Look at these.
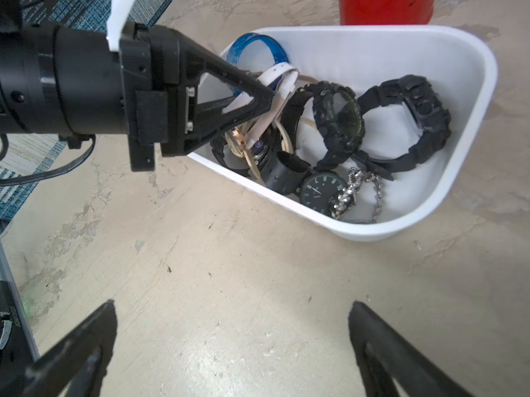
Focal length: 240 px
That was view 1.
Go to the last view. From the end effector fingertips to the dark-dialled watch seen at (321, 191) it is 5.4 in.
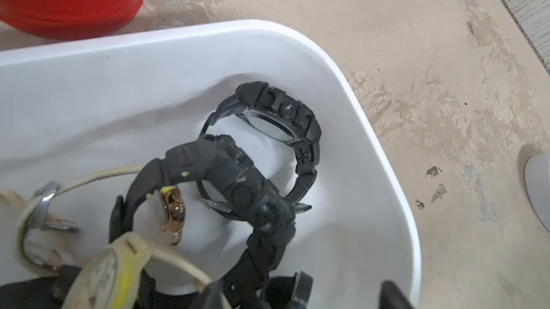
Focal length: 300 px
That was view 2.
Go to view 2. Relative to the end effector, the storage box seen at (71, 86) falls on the left.
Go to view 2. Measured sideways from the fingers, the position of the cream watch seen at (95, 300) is 2.4 in left.
